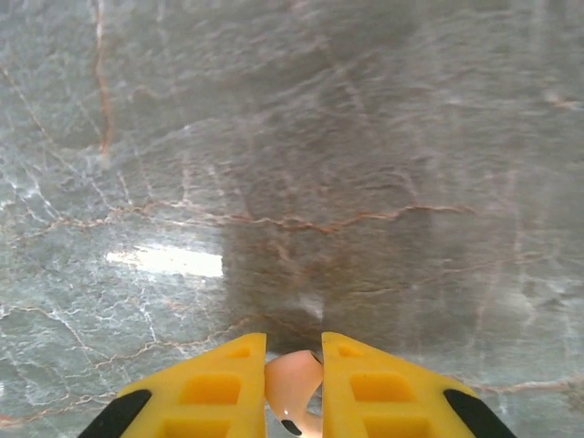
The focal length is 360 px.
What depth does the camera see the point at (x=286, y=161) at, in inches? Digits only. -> 3.1
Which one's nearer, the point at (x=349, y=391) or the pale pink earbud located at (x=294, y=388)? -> point at (x=349, y=391)
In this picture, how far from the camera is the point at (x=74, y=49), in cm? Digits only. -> 7.2
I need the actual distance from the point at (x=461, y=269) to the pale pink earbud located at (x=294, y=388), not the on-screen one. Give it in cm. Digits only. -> 5.0
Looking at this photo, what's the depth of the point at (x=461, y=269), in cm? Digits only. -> 8.4
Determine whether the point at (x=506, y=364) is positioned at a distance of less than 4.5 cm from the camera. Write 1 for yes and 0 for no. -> 0
